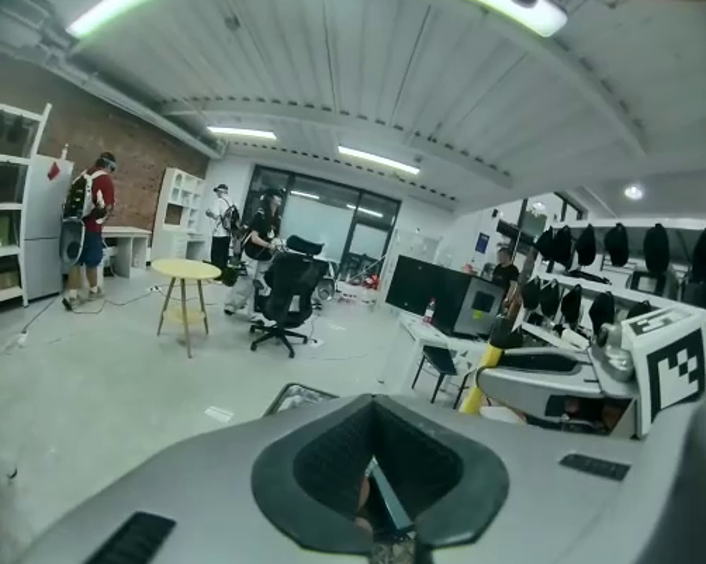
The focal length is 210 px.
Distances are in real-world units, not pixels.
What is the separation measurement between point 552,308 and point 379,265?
3.699m

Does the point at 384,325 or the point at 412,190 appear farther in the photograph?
the point at 412,190

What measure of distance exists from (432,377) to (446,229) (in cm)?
345.8

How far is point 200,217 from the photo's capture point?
4.209 m

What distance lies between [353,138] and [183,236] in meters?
3.577

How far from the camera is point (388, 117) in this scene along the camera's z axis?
225.6 cm

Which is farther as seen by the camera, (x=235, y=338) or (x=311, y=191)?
(x=311, y=191)

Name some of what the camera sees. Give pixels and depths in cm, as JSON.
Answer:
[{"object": "black office chair", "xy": [286, 294], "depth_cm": 185.5}, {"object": "round yellow table", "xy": [184, 270], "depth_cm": 147.4}]

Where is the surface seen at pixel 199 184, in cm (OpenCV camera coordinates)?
(-330.0, -210.2, 385.9)

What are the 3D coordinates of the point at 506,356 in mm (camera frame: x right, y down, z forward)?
(150, 72, 171)

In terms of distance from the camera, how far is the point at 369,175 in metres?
4.310

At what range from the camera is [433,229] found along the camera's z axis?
4490mm

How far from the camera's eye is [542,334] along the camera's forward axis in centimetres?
116.9

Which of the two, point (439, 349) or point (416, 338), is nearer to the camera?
point (416, 338)

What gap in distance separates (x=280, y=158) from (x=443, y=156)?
133.93 inches

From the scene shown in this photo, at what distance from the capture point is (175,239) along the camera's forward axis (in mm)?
3349

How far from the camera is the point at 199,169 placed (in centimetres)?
390.5

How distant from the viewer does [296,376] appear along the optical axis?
5.662ft
